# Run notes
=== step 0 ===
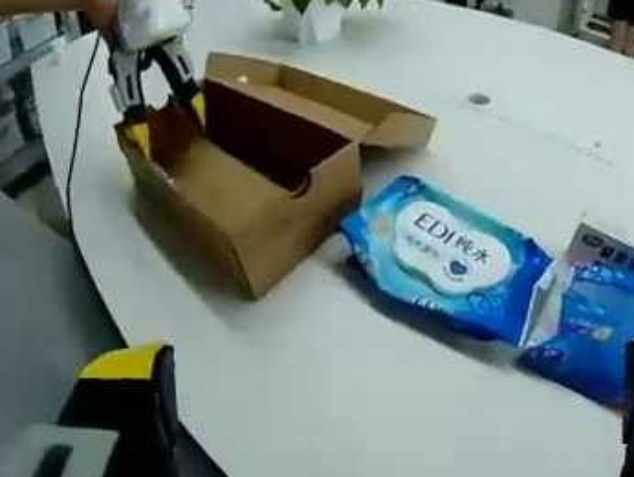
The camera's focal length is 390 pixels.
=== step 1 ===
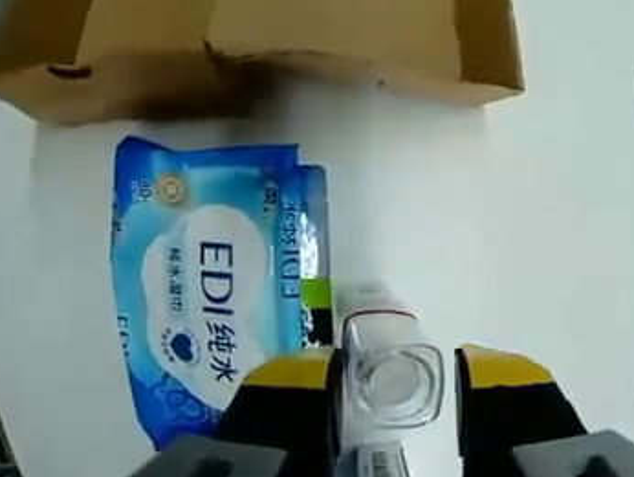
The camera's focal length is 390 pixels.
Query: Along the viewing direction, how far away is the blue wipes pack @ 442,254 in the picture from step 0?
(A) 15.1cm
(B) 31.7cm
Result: B
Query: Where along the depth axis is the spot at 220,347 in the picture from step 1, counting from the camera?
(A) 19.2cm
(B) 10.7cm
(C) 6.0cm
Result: A
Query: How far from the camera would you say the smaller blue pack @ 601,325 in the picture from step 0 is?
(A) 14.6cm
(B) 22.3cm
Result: B
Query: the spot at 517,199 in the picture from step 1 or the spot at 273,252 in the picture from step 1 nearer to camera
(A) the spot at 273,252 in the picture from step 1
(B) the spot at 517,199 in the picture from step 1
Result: A
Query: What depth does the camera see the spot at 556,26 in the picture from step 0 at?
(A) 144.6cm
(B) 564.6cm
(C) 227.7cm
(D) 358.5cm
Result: C
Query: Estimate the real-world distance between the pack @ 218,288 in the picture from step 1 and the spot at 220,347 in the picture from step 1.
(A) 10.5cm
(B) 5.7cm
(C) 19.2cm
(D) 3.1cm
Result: D
